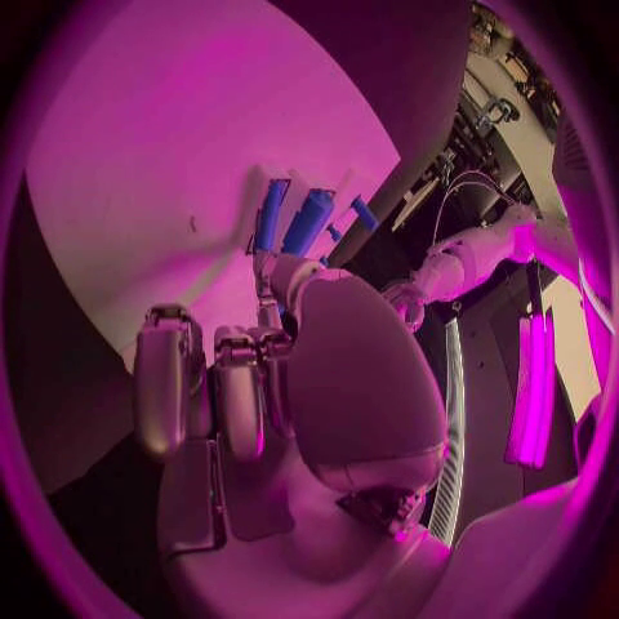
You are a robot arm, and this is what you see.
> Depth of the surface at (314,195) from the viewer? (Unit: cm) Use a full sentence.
The scene depth at the surface at (314,195) is 12.1 cm.
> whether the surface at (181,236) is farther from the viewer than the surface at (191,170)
Yes
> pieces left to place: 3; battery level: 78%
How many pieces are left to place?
3 pieces
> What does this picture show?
A robot hand reaches over a pale surface with several small blue objects near its fingers, in a scene tinted magenta, with a robot arm in the background.
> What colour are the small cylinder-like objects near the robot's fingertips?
They are blue.
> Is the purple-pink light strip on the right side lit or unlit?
Lit, glowing brightly
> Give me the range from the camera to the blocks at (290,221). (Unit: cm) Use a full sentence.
The camera's distance to the blocks at (290,221) comes out to 13.7 cm.
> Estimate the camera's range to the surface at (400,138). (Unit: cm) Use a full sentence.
The range from the camera to the surface at (400,138) is 18.1 cm.
